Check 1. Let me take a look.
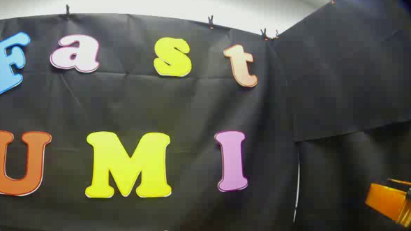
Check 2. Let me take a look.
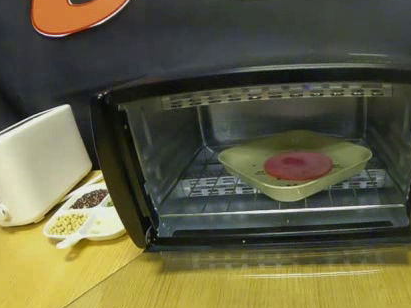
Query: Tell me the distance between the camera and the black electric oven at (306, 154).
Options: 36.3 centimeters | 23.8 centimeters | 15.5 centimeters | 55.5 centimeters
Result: 36.3 centimeters
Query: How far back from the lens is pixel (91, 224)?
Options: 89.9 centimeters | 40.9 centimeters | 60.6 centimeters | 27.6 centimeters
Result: 40.9 centimeters
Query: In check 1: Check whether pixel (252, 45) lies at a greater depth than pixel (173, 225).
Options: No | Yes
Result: Yes
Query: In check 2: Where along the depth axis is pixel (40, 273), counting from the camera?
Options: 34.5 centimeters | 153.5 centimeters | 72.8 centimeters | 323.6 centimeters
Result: 34.5 centimeters
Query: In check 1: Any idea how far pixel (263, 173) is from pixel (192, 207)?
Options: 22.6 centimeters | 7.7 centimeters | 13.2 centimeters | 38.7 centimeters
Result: 38.7 centimeters
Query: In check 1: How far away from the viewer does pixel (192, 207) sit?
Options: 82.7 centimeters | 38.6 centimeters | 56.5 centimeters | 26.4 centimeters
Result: 82.7 centimeters
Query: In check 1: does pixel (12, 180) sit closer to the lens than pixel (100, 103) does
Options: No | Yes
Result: Yes
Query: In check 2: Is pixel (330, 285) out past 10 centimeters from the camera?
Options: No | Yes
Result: Yes
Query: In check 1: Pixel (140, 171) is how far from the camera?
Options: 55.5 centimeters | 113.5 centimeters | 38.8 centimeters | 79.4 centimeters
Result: 79.4 centimeters
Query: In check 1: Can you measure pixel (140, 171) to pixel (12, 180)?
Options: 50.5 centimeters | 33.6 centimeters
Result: 50.5 centimeters
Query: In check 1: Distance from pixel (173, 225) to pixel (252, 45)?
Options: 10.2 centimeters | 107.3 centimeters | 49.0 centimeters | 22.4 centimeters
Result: 107.3 centimeters
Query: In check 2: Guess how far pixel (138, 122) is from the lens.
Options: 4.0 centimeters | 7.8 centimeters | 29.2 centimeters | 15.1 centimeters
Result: 29.2 centimeters
